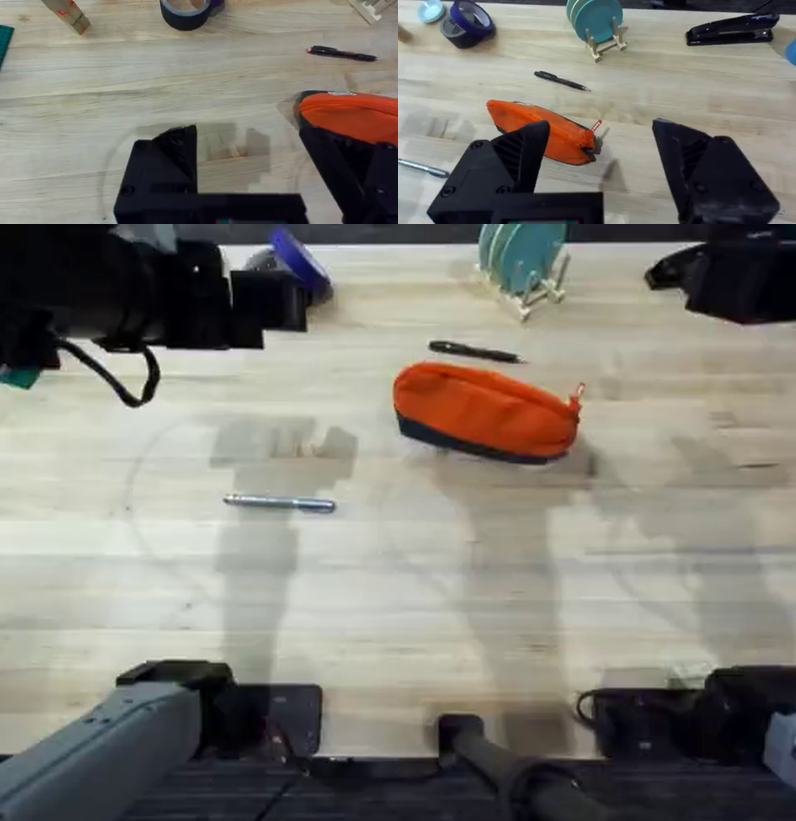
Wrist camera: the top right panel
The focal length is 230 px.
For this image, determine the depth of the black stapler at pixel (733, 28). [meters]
0.485 meters
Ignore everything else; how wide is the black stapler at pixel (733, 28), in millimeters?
59 millimeters
